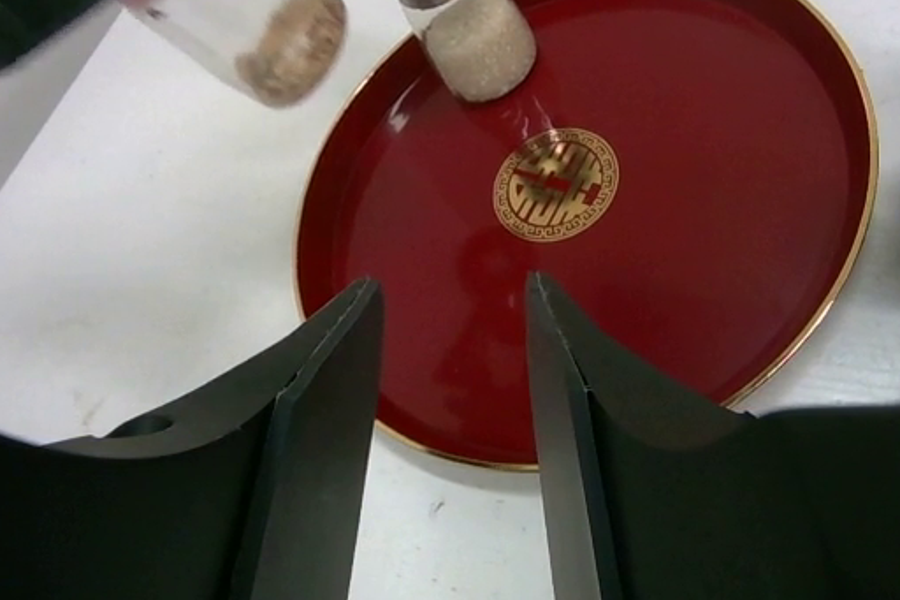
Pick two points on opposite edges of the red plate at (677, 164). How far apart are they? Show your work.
Actual size ≈ 29.5 cm
Edges: (301, 293), (869, 105)
Size in the image = √((869 − 301)² + (293 − 105)²) = 598 px
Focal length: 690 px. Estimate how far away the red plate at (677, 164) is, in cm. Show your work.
Depth = focal length × actual size / size in the image = 690 × 29.5 / 598 = 34.0 cm
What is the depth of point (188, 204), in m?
0.502
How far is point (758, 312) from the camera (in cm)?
29.1
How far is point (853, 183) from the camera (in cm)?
29.7
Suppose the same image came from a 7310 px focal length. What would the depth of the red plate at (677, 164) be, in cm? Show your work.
Depth = focal length × actual size / size in the image = 7310 × 29.5 / 598 = 360.6 cm
